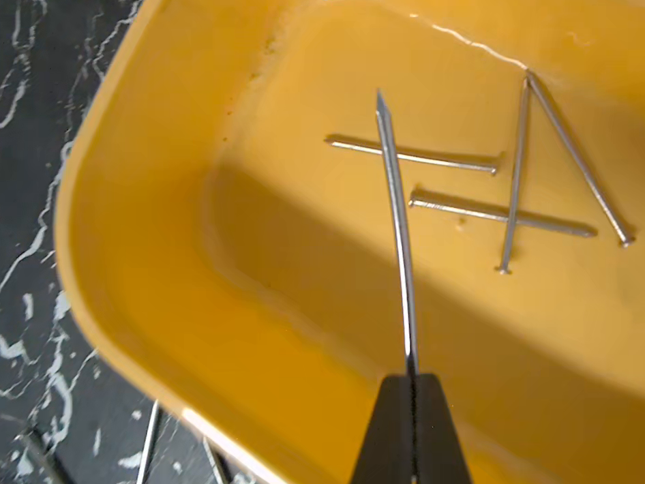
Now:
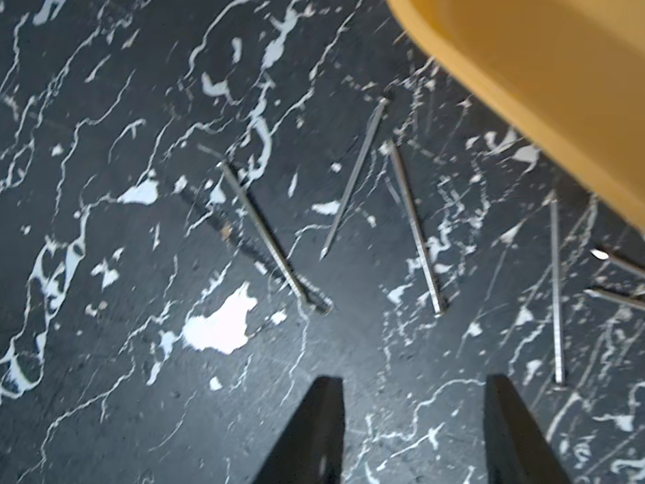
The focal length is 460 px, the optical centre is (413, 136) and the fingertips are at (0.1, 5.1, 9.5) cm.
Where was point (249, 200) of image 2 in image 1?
[55, 467]
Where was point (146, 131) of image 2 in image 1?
out of view
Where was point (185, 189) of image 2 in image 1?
out of view
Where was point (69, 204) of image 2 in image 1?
out of view
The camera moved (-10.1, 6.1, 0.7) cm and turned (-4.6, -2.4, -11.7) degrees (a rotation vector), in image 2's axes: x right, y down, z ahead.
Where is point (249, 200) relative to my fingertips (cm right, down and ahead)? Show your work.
Same point in image 1: (55, 467)
Lens distortion: small
Without the rotation = (55, 467) rotated by (4.6, 2.4, 11.7) degrees = (49, 335)
Shift in x = 49 - 249 = -200 px
Pixels from centre = 49 - 413 = -364 px
Depth = (focal length * move right - pixels from centre * move ahead) / shift = (460 * (-10.1) - (-364) * 0.7) / (-200) = (-4646 - (-254.8)) / (-200) = -4391.2 / (-200) = 22.0 cm
Right of the camera ~ -7.8 cm
Down from the camera ~ 2.9 cm
Offset = (right, down, depth) - fingertips = (-7.8, 2.9, 22.0) - (0.1, 5.1, 9.5) = (-7.9, -2.2, 12.5) cm
Between the fingers? no
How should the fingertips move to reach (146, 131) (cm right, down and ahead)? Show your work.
Same point in image 1: out of view, so can't triangulate
Estimated depth ~ 23.5 cm
Right of the camera = (x - centre x) * depth / focal length = (146 - 413) * 23.5 / 460 = -13.6 cm
Down from the camera = (y - centre y) * depth / focal length = (131 - 136) * 23.5 / 460 = -0.3 cm
Offset = (right, down, depth) - fingertips = (-13.6, -0.3, 23.5) - (0.1, 5.1, 9.5) = (-13.7, -5.4, 14.0) cm
Between the fingers? no
